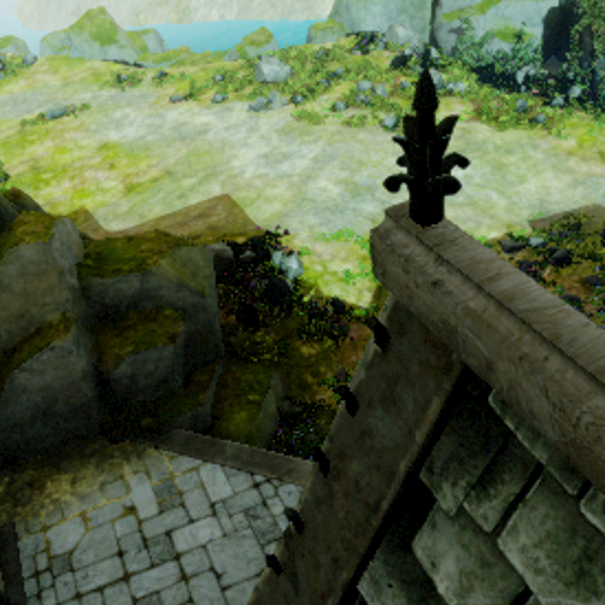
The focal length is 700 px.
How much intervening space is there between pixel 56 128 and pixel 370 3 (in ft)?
54.5

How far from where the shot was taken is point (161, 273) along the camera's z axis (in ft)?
57.6

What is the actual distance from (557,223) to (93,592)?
59.1 ft

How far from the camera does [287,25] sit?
64.0 meters

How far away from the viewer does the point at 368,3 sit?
1411 inches

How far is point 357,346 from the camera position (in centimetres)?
2053

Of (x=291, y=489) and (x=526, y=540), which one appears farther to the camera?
(x=291, y=489)

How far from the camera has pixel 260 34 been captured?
37970 millimetres

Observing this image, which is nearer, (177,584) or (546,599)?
(546,599)

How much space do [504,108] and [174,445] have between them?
1940 cm

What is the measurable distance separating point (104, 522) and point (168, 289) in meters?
5.93

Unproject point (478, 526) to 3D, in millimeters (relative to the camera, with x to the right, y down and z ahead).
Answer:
(906, 1222, 4124)

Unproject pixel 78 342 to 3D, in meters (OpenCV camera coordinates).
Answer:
(-5.47, 0.95, 16.30)

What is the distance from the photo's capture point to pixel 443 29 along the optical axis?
34416 mm

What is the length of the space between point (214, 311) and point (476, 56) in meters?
20.9

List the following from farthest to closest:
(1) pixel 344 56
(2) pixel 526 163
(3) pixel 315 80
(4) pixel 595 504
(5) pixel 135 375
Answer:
(1) pixel 344 56
(3) pixel 315 80
(2) pixel 526 163
(5) pixel 135 375
(4) pixel 595 504

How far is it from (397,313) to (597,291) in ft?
59.9

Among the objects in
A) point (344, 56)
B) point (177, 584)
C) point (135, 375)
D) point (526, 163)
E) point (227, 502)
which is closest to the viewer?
point (177, 584)

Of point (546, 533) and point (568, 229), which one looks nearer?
point (546, 533)

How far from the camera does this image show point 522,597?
153 inches

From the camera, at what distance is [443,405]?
4.27m

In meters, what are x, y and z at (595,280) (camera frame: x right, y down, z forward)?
(7.76, -0.62, 21.63)

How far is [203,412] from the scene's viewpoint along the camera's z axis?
17.6 meters
